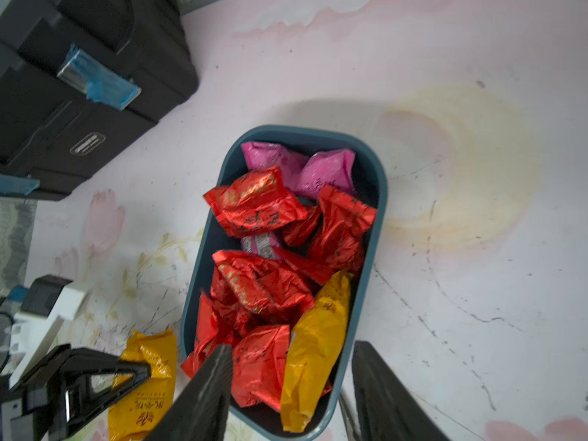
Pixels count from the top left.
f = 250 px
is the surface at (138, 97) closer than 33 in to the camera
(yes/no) yes
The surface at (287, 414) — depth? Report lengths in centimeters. It's roughly 15.6 cm from the lens.
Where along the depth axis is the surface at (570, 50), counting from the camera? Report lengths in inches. 8.5 in, roughly.
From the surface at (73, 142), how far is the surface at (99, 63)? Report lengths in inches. It's about 5.9 in.
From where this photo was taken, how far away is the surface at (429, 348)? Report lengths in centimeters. Somewhere near 22.8 cm.
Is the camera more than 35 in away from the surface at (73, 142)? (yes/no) no
